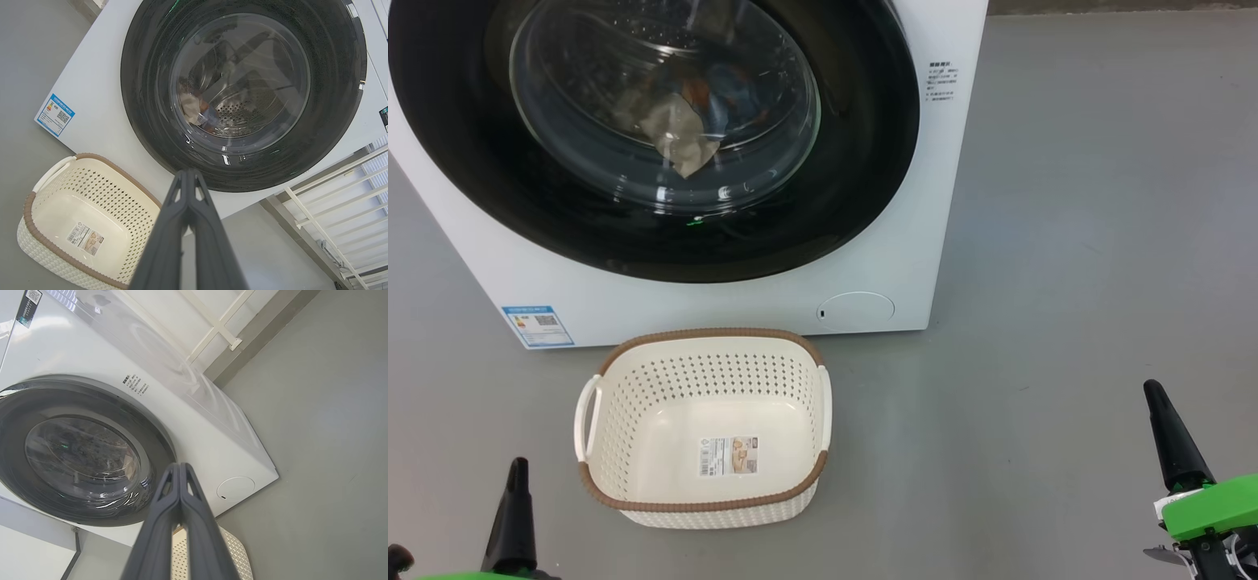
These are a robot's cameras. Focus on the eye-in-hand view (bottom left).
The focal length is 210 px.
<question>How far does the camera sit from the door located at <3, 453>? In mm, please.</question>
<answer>413 millimeters</answer>
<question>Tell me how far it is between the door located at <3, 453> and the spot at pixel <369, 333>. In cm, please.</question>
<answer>103.6 centimeters</answer>
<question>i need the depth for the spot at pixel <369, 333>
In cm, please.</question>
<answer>62.1 centimeters</answer>
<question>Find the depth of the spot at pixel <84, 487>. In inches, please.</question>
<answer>22.2 inches</answer>
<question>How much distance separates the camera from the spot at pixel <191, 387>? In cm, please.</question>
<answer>50.3 centimeters</answer>
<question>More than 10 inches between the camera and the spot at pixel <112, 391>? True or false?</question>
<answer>true</answer>
